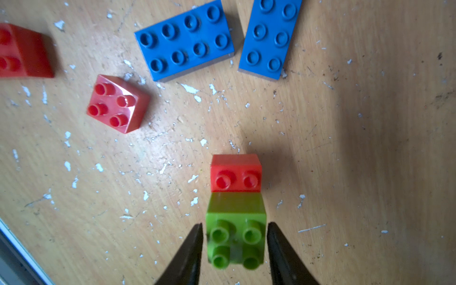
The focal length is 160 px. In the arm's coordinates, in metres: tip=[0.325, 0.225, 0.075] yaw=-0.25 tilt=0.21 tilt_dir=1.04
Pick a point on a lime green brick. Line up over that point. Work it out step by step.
Lime green brick: pixel (236, 212)
Spot straight below the gripper: (231, 232)
Gap right in the picture ≈ 0.002 m
Gap up in the picture ≈ 0.021 m
Picture right, in the arm's axes = (cos(yaw), sin(yaw)) = (cos(-0.25), sin(-0.25)) = (0.969, -0.247)
Picture up, in the arm's axes = (-sin(yaw), cos(yaw)) = (0.247, 0.969)
Move = gap right * picture right + gap up * picture up = 0.002 * (0.969, -0.247) + 0.021 * (0.247, 0.969) = (0.007, 0.020) m
Goal = tip + move = (0.325, 0.225) + (0.007, 0.020) = (0.332, 0.245) m
Distance to move = sqrt(0.007^2 + 0.020^2) = 0.021 m
Lined up before the move (within 0.02 m)? 0.021 >= 0.02, so no
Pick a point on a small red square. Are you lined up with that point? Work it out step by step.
Small red square: pixel (119, 103)
Spot straight below the gripper: (231, 232)
Gap right in the picture ≈ -0.081 m
Gap up in the picture ≈ 0.068 m
Picture right, in the arm's axes = (cos(yaw), sin(yaw)) = (cos(-0.25), sin(-0.25)) = (0.969, -0.247)
Picture up, in the arm's axes = (-sin(yaw), cos(yaw)) = (0.247, 0.969)
Move = gap right * picture right + gap up * picture up = -0.081 * (0.969, -0.247) + 0.068 * (0.247, 0.969) = (-0.062, 0.086) m
Goal = tip + move = (0.325, 0.225) + (-0.062, 0.086) = (0.263, 0.311) m
Distance to move = sqrt((-0.062)^2 + 0.086^2) = 0.106 m
Lined up (within 0.02 m)? 0.106 >= 0.02, so no
